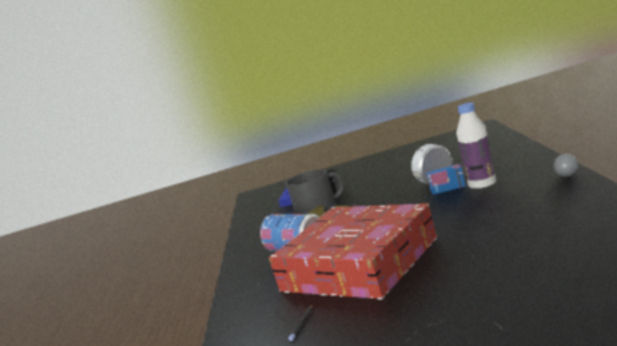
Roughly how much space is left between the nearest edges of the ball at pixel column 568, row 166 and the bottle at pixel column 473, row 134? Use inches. 4.5 inches
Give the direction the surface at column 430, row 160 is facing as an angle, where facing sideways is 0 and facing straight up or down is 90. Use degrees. 1°
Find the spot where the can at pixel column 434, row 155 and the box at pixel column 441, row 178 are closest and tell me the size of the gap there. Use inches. 0.8 inches
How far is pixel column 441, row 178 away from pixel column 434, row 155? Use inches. 2.5 inches
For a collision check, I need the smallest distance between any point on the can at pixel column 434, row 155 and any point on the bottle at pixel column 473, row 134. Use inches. 2.2 inches
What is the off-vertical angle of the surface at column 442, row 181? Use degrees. 0°
